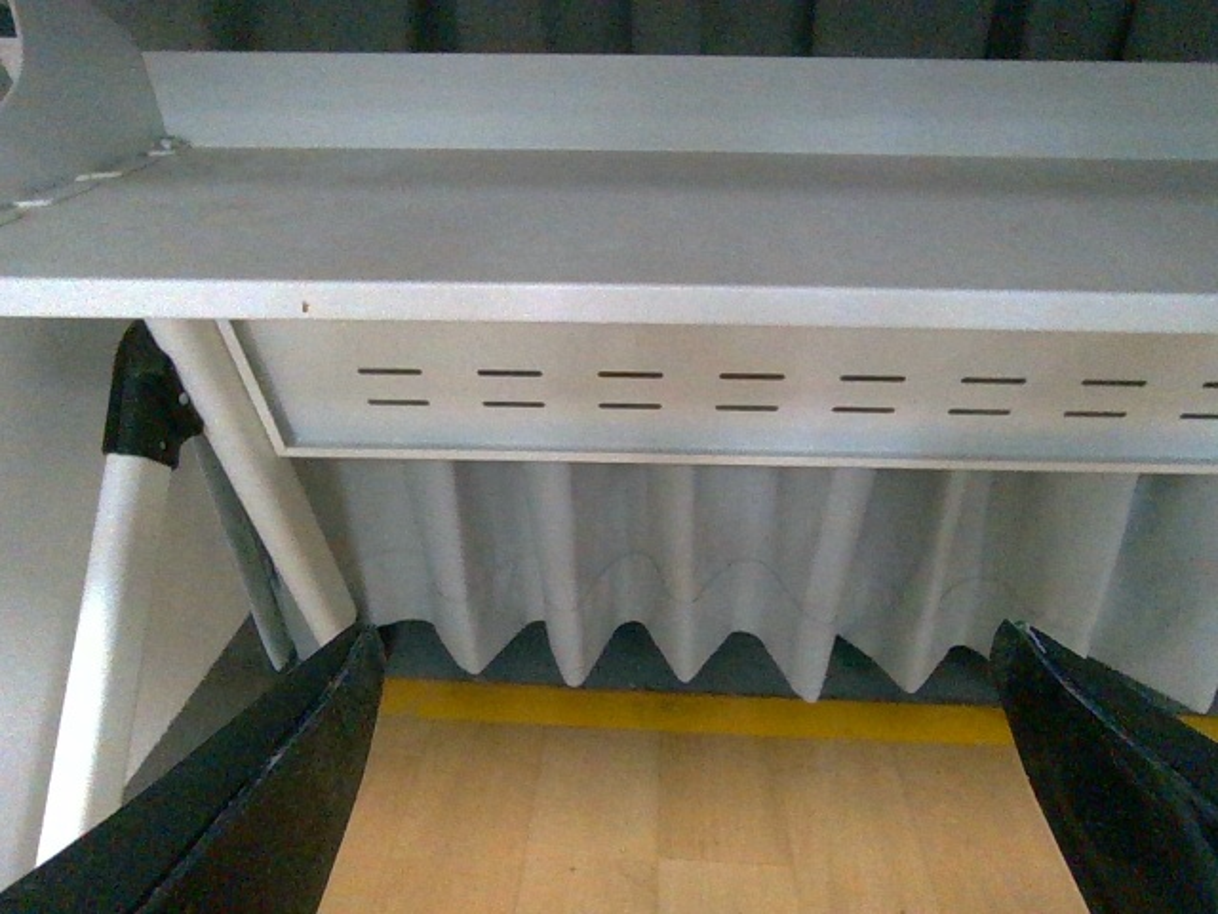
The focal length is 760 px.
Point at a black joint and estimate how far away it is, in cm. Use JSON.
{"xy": [155, 419], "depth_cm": 48.8}
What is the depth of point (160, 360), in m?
0.490
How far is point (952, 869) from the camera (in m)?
0.651
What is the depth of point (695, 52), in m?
0.555
